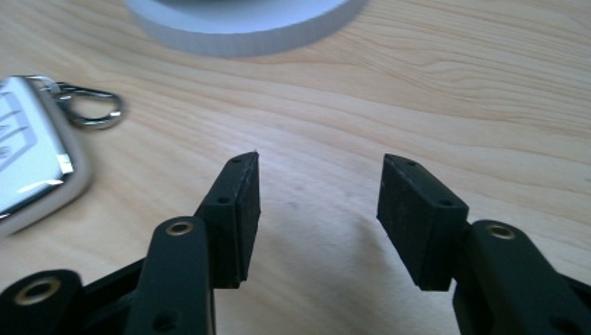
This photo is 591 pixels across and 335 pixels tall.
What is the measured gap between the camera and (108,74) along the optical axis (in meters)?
0.165

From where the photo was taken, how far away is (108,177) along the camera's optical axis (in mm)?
132

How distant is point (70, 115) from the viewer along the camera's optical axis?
5.80 inches

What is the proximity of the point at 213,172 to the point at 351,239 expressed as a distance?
0.064 meters

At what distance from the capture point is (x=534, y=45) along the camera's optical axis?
0.547ft

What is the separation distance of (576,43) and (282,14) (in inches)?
6.40

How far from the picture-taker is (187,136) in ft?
0.467

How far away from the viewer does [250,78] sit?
0.159 metres

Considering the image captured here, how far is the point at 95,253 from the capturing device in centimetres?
11.6

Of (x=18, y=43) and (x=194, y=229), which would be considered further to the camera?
(x=18, y=43)

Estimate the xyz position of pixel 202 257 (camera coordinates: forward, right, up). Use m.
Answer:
(0.057, -0.017, -0.017)

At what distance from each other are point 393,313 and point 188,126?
117mm

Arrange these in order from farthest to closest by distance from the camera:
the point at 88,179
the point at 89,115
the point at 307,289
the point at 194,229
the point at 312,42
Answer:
the point at 312,42
the point at 89,115
the point at 88,179
the point at 307,289
the point at 194,229

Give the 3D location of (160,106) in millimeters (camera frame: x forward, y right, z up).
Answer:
(152, -67, 30)

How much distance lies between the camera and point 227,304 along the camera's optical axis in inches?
4.15

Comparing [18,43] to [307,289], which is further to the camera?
[18,43]

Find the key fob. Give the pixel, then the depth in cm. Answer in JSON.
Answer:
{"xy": [28, 168], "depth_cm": 11.6}
